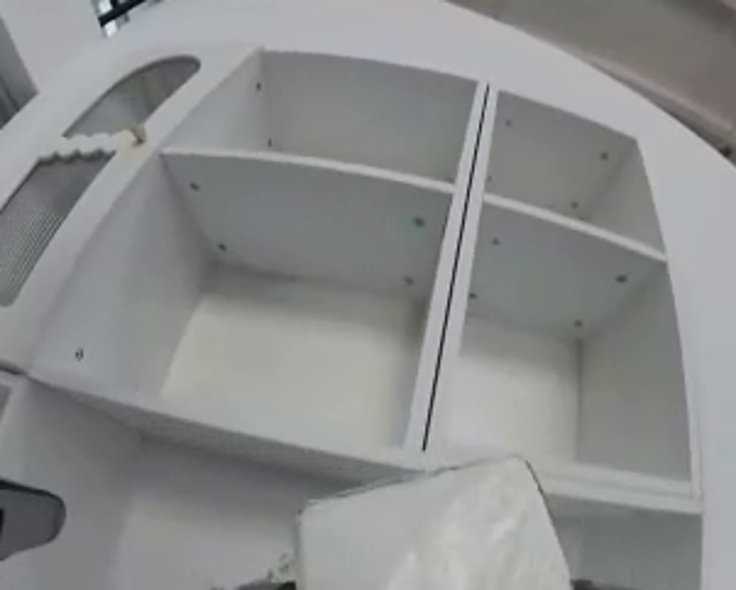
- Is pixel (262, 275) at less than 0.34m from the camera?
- No
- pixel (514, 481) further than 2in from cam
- Yes
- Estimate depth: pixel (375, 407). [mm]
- Pixel (375, 407) sits about 527mm away.
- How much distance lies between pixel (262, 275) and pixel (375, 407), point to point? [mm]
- Around 309mm.
